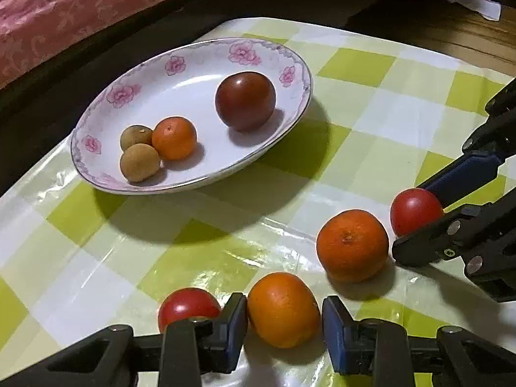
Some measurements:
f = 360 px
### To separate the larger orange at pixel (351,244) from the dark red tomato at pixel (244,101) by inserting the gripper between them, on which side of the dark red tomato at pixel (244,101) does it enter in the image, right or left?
right

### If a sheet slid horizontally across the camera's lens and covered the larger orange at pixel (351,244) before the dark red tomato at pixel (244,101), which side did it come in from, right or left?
right

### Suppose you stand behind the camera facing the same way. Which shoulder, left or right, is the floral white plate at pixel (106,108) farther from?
right

